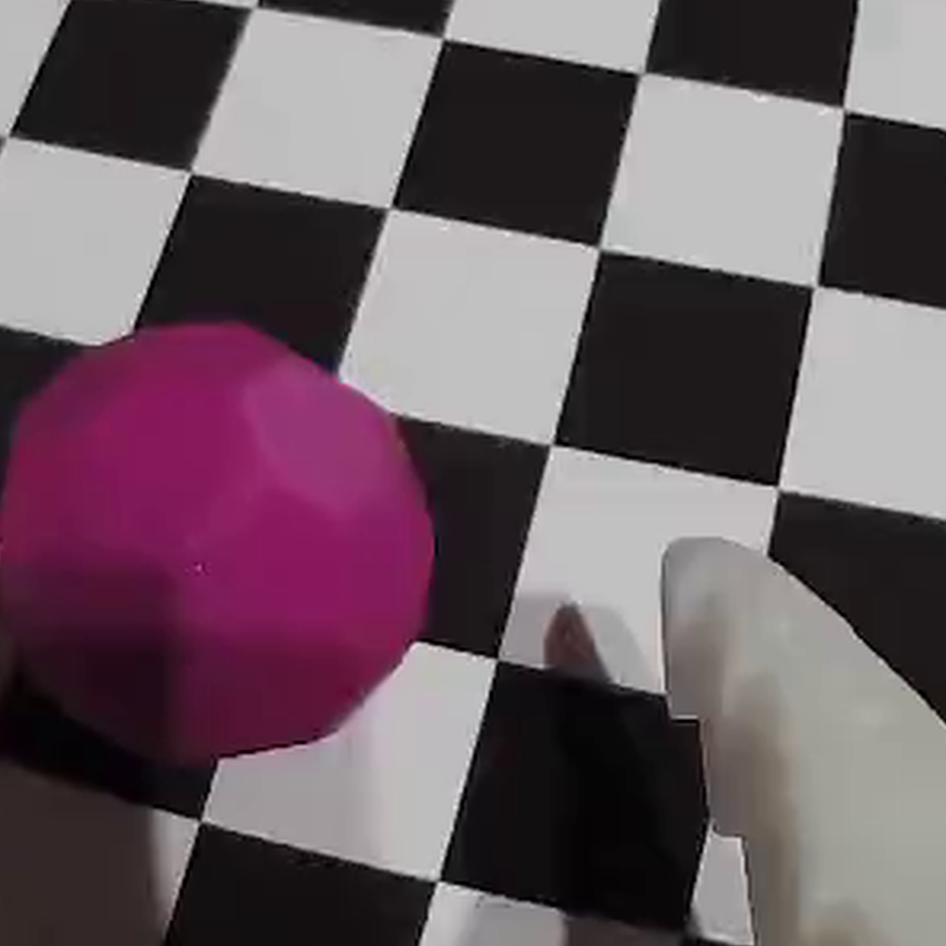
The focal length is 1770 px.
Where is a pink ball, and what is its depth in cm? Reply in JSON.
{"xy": [215, 532], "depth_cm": 11.7}
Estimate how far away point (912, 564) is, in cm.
14.5
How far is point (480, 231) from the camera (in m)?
0.163
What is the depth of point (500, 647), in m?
0.144
